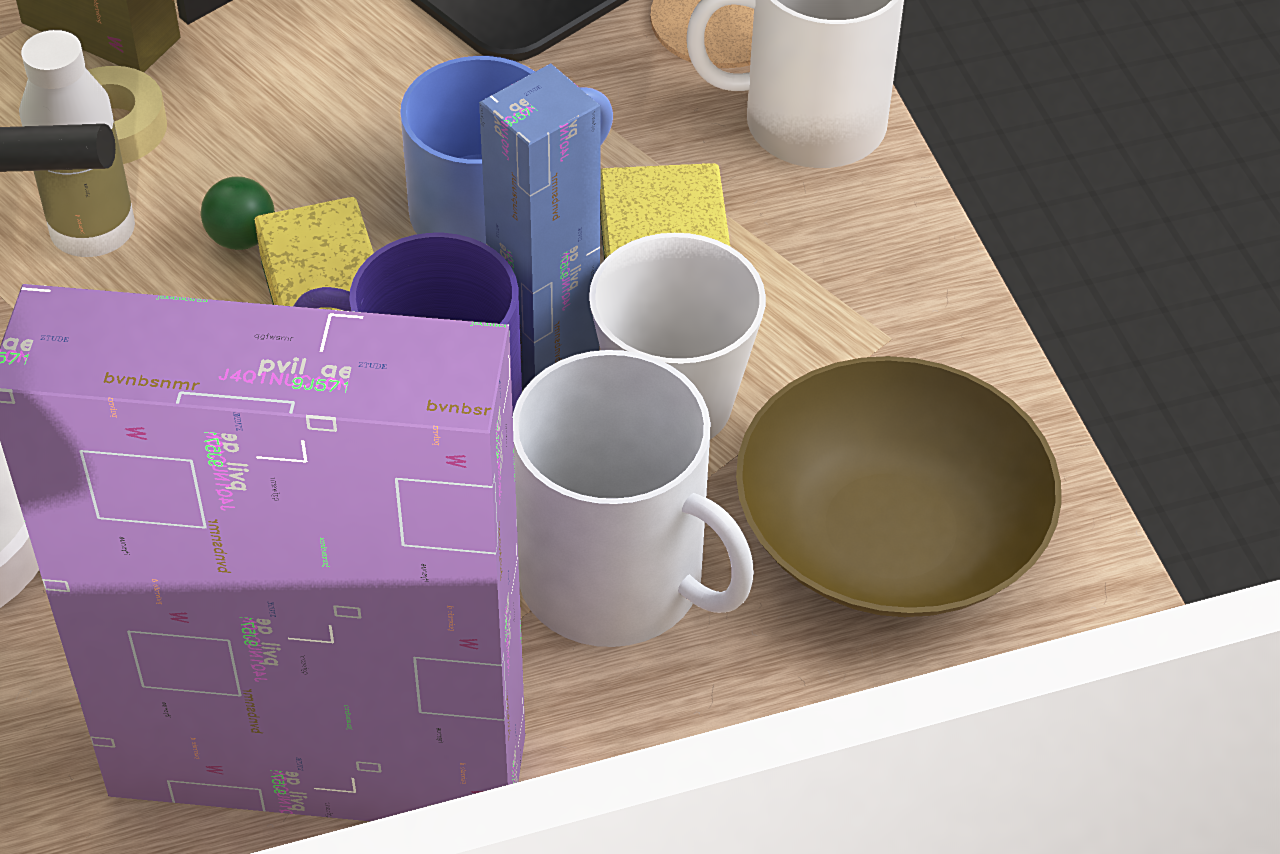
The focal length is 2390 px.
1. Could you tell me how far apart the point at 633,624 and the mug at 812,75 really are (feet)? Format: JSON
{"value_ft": 1.1}
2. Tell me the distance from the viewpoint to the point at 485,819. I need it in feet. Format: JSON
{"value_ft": 2.6}
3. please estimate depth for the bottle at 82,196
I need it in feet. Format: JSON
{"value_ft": 4.2}
